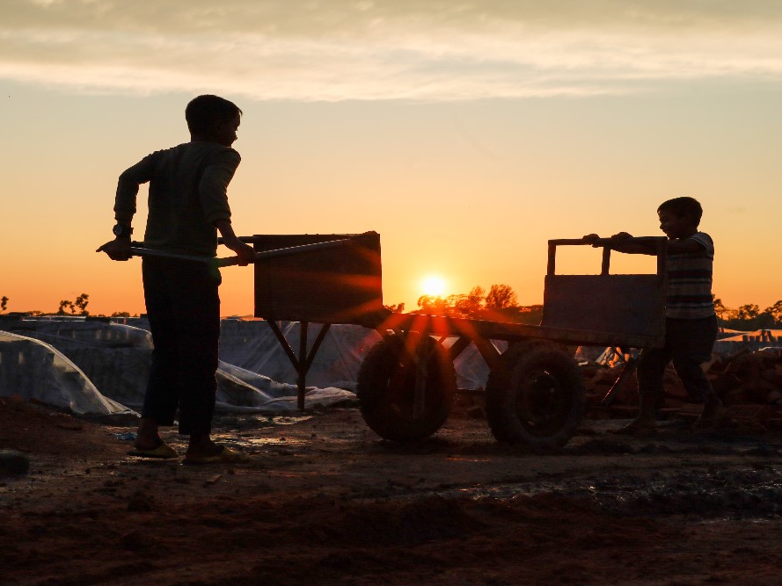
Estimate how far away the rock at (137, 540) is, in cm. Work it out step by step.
Edge pixels: (118, 541), (154, 540)
Actual size ≈ 12.1 cm
Apparent size = √((154 - 118)² + (541 - 540)²) = 36 px
Focal length ≈ 1090 px
Distance from the camera = focal length · actual size / apparent size = 1090 · 12.1 / 36 = 366.4 cm
